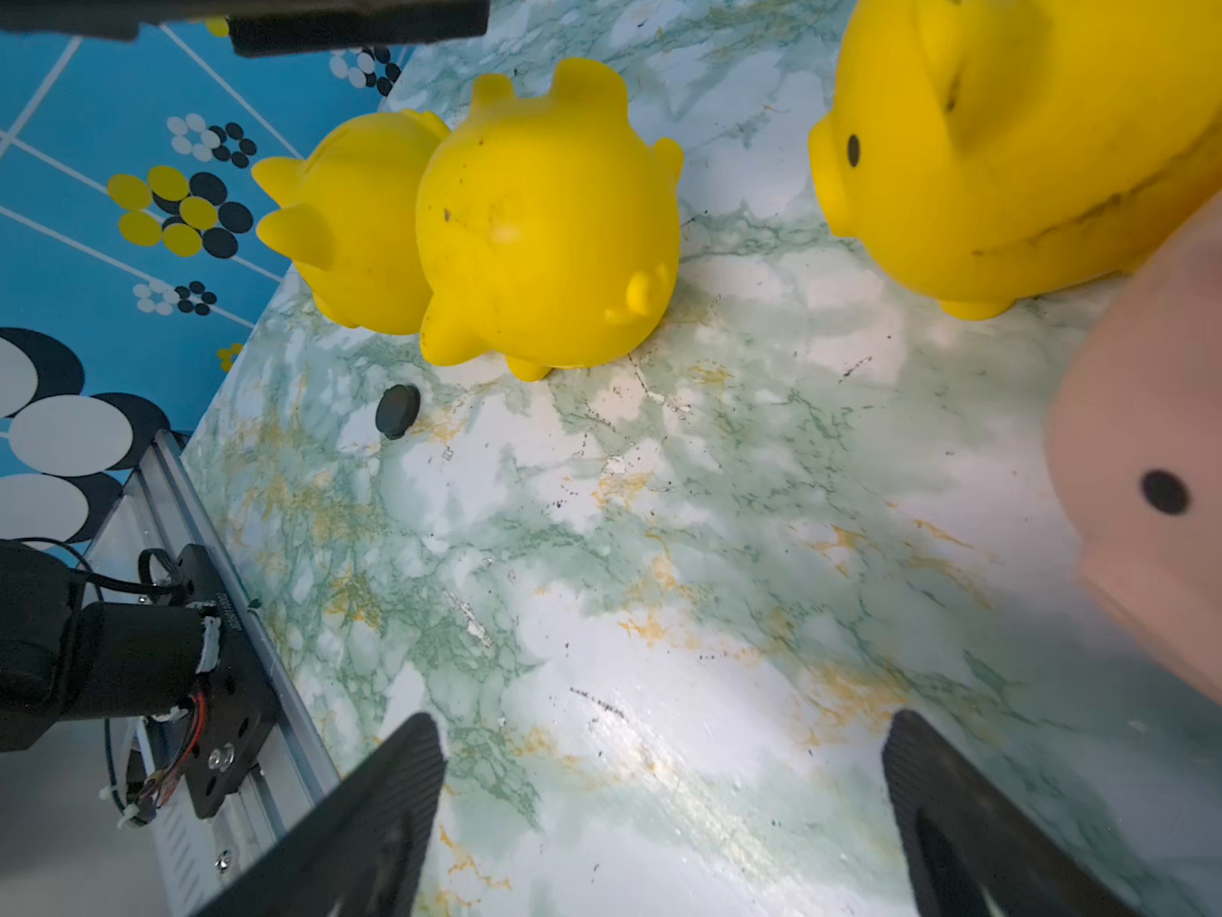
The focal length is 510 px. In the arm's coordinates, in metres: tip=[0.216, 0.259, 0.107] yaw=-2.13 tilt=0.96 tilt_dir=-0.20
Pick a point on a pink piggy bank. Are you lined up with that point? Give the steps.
Pink piggy bank: at (1204, 406)
Going straight down, the gripper lands at: (779, 717)
Error right in the picture ≈ 0.094 m
Error up in the picture ≈ 0.048 m
Picture right, in the arm's axes = (cos(yaw), sin(yaw)) = (cos(-2.13), sin(-2.13)) = (-0.531, -0.848)
Picture up, in the arm's axes = (-sin(yaw), cos(yaw)) = (0.848, -0.531)
Move = error right · picture right + error up · picture up = 0.094 · (-0.531, -0.848) + 0.048 · (0.848, -0.531) = (-0.009, -0.105) m
New position = tip + move = (0.216, 0.259) + (-0.009, -0.105) = (0.207, 0.154) m
Length of the move = √((-0.009)² + (-0.105)²) = 0.105 m
Lined up (within 0.02 m)? 0.105 ≥ 0.02, so no
